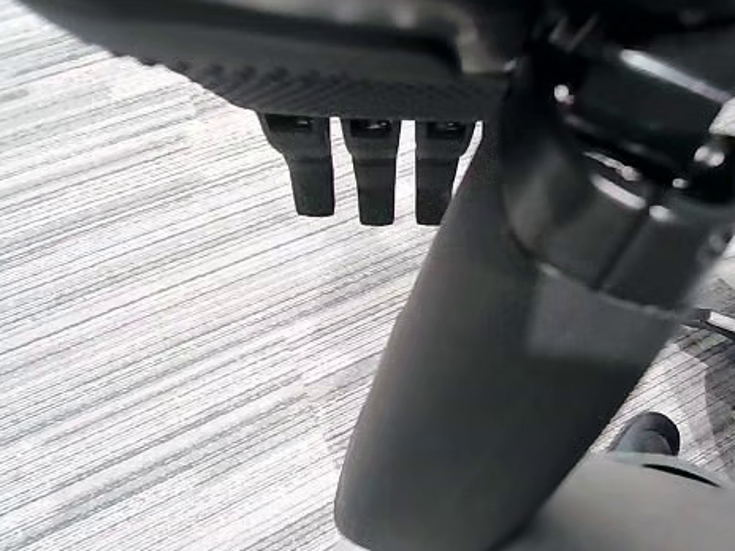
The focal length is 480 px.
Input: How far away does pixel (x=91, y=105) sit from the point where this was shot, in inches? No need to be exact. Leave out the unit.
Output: 28
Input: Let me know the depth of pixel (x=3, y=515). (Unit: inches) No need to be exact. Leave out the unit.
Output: 23
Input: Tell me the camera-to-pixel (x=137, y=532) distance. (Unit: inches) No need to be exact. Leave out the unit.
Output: 23
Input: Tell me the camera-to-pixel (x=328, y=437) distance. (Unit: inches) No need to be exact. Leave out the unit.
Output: 23
